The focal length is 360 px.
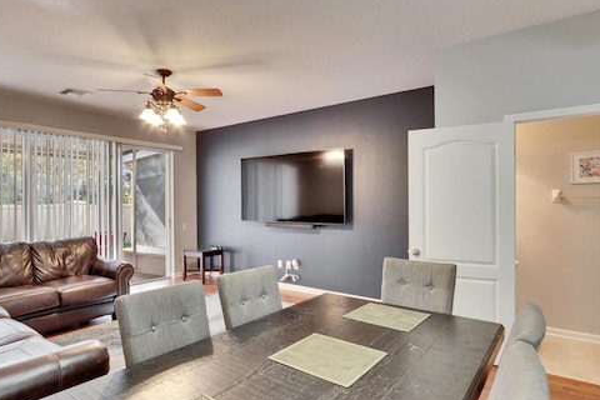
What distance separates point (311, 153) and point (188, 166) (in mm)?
2535

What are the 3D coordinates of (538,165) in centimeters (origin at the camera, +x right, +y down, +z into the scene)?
(237, -35, 386)

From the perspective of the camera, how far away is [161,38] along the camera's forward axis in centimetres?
275

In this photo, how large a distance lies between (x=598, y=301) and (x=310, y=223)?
3.03 metres

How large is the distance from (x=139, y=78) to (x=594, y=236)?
470cm

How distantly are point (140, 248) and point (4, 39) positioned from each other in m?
4.27

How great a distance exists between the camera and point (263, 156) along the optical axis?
18.3ft

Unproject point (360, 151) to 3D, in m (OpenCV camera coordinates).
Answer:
(0.76, -0.63, 4.75)

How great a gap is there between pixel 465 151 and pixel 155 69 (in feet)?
9.63

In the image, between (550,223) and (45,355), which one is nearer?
(45,355)

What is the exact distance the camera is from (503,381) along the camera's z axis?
1.11 meters

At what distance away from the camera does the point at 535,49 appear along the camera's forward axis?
2.95 metres

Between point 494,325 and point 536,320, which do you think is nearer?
point 536,320

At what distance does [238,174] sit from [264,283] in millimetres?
4072

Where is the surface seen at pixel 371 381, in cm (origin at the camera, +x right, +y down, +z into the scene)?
(24, 62, 124)

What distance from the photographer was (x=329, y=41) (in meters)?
2.98

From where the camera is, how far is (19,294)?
302 cm

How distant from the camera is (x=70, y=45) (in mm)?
2792

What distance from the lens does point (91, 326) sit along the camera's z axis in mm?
3562

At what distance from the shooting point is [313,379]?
123 cm

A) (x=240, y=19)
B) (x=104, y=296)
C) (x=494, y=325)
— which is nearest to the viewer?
(x=494, y=325)

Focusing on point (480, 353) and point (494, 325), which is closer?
point (480, 353)

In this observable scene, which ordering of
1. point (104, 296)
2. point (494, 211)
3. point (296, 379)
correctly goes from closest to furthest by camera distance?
point (296, 379), point (494, 211), point (104, 296)
